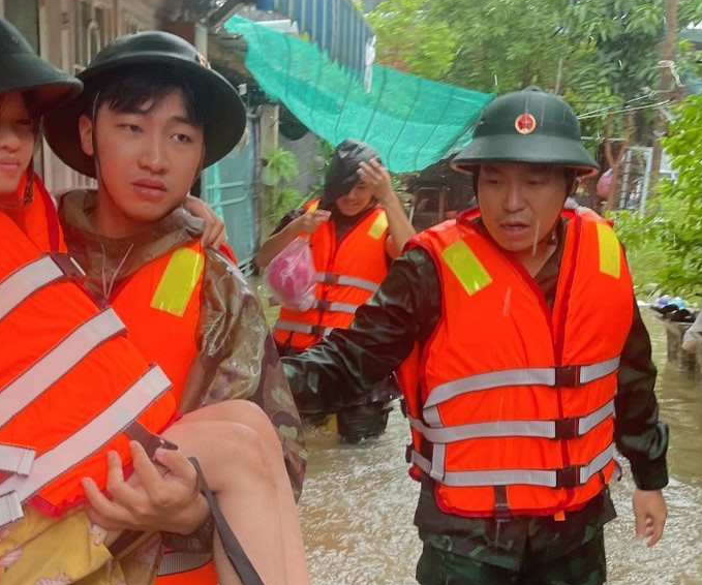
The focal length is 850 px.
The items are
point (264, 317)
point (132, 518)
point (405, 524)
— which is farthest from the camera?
point (405, 524)

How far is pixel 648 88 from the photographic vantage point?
17.9 feet

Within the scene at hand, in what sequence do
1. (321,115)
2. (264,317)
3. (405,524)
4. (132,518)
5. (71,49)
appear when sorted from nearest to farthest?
(132,518)
(264,317)
(71,49)
(405,524)
(321,115)

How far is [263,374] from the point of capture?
1279mm

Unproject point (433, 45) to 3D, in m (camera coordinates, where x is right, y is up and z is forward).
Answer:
(0.35, 1.04, 3.64)

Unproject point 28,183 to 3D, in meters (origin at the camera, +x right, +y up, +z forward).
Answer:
(-0.44, 0.15, 1.16)

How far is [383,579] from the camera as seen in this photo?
3.18 meters

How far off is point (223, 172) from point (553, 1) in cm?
344

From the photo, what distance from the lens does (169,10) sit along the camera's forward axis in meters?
3.58

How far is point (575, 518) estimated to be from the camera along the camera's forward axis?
2023 mm

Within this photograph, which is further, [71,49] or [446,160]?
[446,160]

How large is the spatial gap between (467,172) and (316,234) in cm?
196

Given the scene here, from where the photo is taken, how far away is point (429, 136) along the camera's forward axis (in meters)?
4.36

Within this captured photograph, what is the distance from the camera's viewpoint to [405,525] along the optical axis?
12.1ft

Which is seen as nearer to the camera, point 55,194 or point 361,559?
point 55,194

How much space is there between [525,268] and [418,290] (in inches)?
10.0

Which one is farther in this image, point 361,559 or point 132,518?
point 361,559

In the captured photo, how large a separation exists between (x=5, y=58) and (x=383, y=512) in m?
3.07

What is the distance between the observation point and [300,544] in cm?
123

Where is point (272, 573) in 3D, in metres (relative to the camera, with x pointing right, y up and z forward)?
(-0.11, -0.38, 1.16)

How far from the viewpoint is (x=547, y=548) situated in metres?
2.02

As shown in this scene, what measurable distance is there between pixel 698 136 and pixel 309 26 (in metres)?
4.59

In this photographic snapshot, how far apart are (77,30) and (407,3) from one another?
1.30 metres
